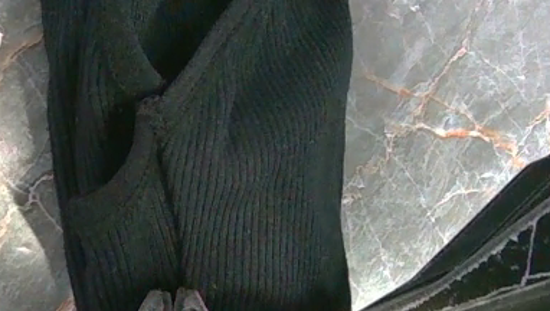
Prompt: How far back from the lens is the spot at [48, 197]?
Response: About 13.3 cm

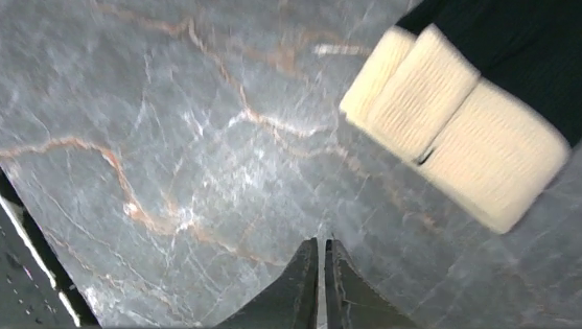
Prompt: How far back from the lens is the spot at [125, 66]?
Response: About 20.8 cm

